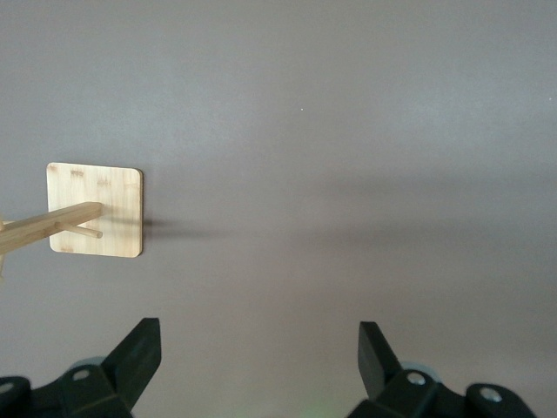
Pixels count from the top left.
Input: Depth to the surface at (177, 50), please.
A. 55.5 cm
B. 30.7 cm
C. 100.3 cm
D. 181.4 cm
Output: A
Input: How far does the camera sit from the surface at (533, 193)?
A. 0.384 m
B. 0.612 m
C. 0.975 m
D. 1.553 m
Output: B
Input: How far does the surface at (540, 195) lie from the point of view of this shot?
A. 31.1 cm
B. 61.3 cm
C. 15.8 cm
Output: B
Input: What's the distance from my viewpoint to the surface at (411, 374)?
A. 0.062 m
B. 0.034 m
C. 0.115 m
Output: C
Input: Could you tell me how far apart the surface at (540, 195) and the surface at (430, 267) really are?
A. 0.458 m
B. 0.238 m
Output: B
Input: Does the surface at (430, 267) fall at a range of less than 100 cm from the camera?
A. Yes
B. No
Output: A
